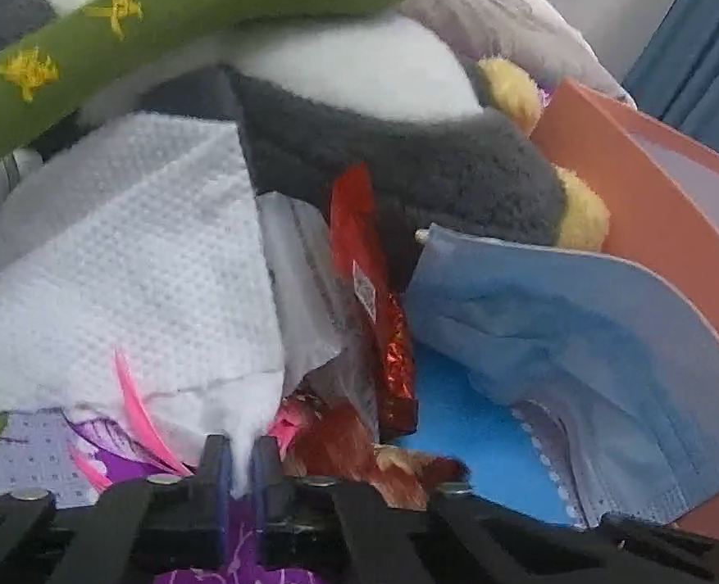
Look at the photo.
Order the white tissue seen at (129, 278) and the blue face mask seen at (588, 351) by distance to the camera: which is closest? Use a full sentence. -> Between the white tissue seen at (129, 278) and the blue face mask seen at (588, 351), the one closer to the camera is the white tissue.
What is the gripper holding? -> a white tissue
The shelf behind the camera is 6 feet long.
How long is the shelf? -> The shelf is 6 feet long.
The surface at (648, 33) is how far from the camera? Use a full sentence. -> From the lens, the surface at (648, 33) is about 2102 mm away.
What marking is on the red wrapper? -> a black and white square code
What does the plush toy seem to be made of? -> soft, fuzzy fabric
